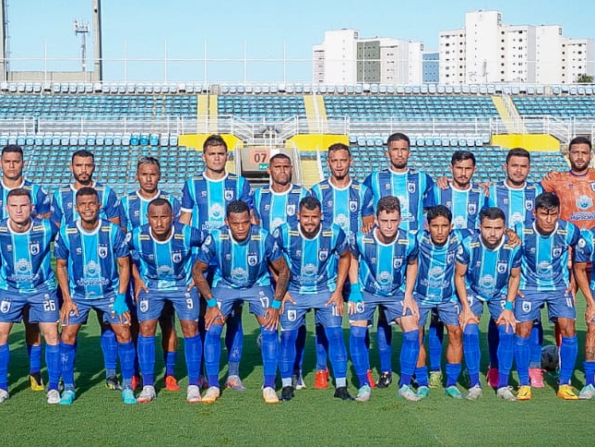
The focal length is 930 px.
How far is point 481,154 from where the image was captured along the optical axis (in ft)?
86.8

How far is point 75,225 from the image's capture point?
652 cm

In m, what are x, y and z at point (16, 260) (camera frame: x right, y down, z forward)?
(-1.98, 0.26, 6.47)

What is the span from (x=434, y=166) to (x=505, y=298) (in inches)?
739

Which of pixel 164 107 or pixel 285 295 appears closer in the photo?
pixel 285 295

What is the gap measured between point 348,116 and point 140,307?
24010mm

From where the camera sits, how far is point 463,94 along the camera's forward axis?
107 ft

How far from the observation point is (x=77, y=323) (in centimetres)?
653

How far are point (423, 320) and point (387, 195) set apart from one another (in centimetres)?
131

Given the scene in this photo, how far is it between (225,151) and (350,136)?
67.0ft

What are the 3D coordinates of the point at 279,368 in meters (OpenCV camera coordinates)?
(-0.14, 1.11, 7.07)

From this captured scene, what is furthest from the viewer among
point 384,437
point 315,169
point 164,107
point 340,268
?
point 164,107

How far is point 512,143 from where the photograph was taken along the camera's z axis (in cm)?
2658

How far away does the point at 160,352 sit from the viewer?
8094 mm

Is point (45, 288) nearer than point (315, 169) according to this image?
Yes

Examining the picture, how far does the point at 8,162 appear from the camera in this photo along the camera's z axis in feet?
23.1

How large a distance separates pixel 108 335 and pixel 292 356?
1.37 m

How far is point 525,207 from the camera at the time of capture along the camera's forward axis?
24.5 feet

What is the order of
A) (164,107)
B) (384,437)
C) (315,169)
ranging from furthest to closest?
(164,107), (315,169), (384,437)

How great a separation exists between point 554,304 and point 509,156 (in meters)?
1.36

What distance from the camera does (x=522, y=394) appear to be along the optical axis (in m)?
6.65

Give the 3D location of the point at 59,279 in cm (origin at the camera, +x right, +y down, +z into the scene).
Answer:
(-168, 39, 651)

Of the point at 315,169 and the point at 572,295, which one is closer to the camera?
the point at 572,295
